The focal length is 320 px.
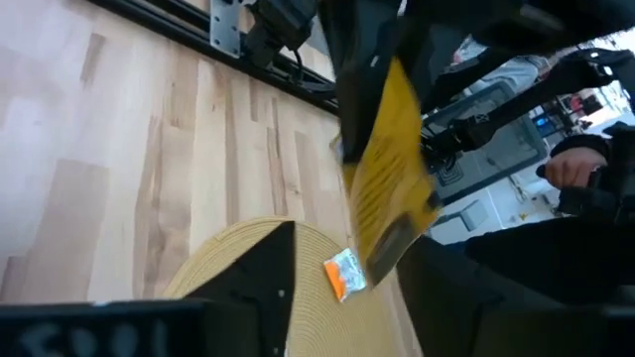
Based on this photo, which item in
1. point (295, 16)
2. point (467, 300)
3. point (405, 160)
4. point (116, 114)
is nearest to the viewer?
point (467, 300)

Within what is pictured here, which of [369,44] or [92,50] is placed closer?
[369,44]

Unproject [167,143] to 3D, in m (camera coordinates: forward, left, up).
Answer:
(0.391, 0.187, 0.047)

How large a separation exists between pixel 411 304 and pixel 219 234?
13.08 inches

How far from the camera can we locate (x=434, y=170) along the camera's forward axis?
94.8 cm

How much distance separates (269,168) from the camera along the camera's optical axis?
486 mm

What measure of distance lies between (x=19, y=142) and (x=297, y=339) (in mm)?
352

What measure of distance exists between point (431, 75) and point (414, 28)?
19 millimetres

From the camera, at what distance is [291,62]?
610 mm

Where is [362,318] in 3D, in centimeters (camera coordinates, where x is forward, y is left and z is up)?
(47.9, -6.3, -20.5)

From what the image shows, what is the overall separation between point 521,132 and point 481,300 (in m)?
2.126

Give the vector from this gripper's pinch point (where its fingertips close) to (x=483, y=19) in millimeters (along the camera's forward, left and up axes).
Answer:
(11, -52, 81)

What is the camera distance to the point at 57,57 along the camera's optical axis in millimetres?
346

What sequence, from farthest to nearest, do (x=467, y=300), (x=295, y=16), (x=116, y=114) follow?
1. (x=295, y=16)
2. (x=116, y=114)
3. (x=467, y=300)

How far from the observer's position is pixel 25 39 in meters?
0.333

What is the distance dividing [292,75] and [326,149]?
149mm

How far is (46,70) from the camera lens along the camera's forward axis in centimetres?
33.3

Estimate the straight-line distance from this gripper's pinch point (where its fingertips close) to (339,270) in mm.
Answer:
391

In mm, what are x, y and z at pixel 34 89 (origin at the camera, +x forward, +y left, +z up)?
(318, 286, 92)

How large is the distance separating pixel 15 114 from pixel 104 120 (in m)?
0.072

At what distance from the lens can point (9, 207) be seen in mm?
268

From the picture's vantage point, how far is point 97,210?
1.019 ft

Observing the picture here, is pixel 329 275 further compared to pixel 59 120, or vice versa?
pixel 329 275

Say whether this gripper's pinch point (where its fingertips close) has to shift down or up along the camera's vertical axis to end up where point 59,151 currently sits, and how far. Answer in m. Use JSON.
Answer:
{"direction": "up", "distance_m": 0.049}

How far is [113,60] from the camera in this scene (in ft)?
1.274

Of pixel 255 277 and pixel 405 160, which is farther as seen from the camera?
pixel 405 160

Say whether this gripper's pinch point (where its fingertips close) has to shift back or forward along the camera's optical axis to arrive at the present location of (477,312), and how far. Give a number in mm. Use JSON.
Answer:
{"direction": "back", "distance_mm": 51}
